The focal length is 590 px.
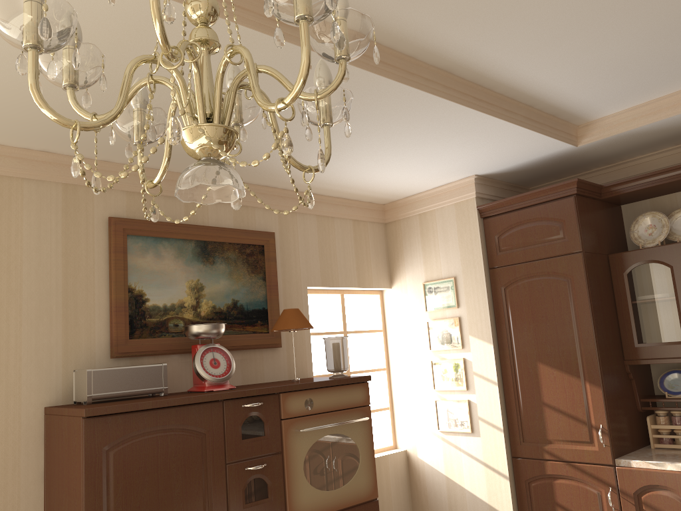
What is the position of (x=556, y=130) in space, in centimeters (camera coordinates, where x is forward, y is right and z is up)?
(310, 114, 66)

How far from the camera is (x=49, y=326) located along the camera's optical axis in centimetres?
265

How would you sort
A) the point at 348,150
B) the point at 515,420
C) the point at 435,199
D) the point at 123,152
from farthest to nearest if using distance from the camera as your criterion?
1. the point at 435,199
2. the point at 515,420
3. the point at 348,150
4. the point at 123,152

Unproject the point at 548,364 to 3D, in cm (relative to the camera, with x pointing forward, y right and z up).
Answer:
(331, 117, -61)

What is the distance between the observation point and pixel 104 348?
2785 mm

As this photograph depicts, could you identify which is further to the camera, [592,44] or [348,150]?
[348,150]

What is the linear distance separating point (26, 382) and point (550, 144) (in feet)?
9.25

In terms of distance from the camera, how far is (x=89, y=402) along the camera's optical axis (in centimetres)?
248

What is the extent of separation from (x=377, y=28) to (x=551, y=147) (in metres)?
1.56

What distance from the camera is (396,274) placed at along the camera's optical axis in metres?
4.16

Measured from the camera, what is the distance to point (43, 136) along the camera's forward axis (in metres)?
2.54

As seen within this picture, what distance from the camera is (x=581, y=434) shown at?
3.15 meters

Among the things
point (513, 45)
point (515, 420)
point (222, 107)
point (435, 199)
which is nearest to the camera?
point (222, 107)

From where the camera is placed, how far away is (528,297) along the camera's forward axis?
342 centimetres

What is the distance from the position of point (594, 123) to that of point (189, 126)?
2888mm

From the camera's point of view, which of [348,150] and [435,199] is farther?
[435,199]

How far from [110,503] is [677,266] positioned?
9.59 ft

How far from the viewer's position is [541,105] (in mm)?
2906

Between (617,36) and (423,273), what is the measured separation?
2.00 m

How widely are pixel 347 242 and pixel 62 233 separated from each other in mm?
1815

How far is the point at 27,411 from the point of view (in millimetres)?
2528

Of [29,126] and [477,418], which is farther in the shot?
[477,418]

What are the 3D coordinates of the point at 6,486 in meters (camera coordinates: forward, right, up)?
(2.43, -1.37, -0.95)
